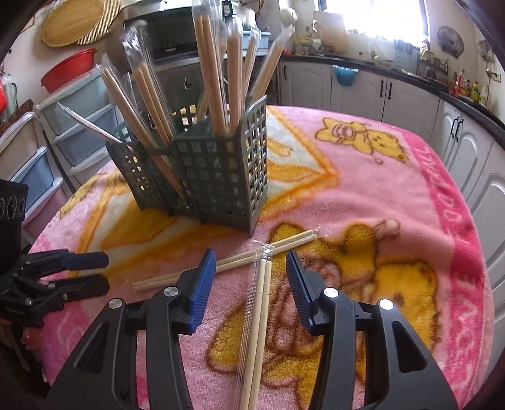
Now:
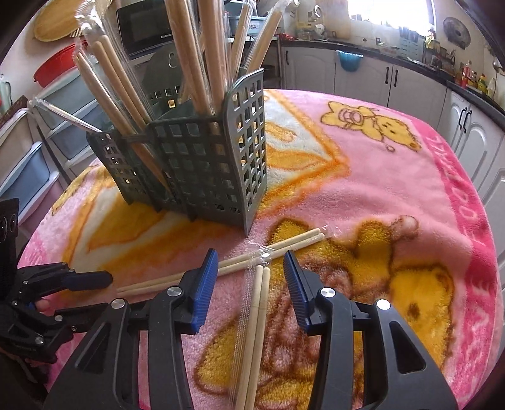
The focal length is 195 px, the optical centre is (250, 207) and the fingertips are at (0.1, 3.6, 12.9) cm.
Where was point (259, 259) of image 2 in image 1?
[262, 254]
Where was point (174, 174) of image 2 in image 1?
[190, 183]
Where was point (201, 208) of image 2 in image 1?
[212, 213]
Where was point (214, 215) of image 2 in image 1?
[223, 219]
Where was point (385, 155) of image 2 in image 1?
[373, 167]
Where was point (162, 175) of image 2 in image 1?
[177, 184]
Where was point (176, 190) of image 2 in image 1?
[191, 197]
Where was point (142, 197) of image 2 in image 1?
[156, 204]
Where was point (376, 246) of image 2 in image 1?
[361, 244]
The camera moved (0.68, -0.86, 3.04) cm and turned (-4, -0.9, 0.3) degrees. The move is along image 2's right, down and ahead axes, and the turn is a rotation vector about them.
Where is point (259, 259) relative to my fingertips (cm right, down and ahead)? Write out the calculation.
In image 1: (262, 254)
Lens distortion: small
With the camera's turn undone = (262, 254) rotated by (4, 0.9, -0.3) degrees = (265, 240)
Disparity in y = 240 − 259 = -19 px
Pixels from centre = 240 − 207 = 33 px
Depth = (focal length × move down − pixels from centre × move ahead) / disparity = (195 × (-0.86) − 33 × 3.04) / (-19) = (-167.7 − 100.32) / (-19) = -268.02 / (-19) = 14.1 cm
Right of the camera = (x − centre x) × depth / focal length = (259 − 250) × 14.1 / 195 = 0.7 cm
Down from the camera = (y − centre y) × depth / focal length = (259 − 207) × 14.1 / 195 = 3.8 cm
Offset = (right, down, depth) − fingertips = (0.7, 3.8, 14.1) − (0.1, 3.6, 12.9) = (0.6, 0.2, 1.2) cm
Is that point where the fingertips would close? maybe
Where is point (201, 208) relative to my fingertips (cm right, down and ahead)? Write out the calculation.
In image 1: (212, 213)
Lens distortion: small
With the camera's turn undone = (212, 213) rotated by (4, 0.9, -0.3) degrees = (215, 200)
Disparity in x = 215 − 201 = 14 px
Pixels from centre = 215 − 250 = -35 px
Depth = (focal length × move right − pixels from centre × move ahead) / disparity = (195 × 0.68 − (-35) × 3.04) / 14 = (132.6 − (-106.4)) / 14 = 239 / 14 = 17.1 cm
Right of the camera = (x − centre x) × depth / focal length = (201 − 250) × 17.1 / 195 = -4.3 cm
Down from the camera = (y − centre y) × depth / focal length = (208 − 207) × 17.1 / 195 = 0.1 cm
Offset = (right, down, depth) − fingertips = (-4.3, 0.1, 17.1) − (0.1, 3.6, 12.9) = (-4.4, -3.5, 4.2) cm
Is that point where the fingertips would close? no
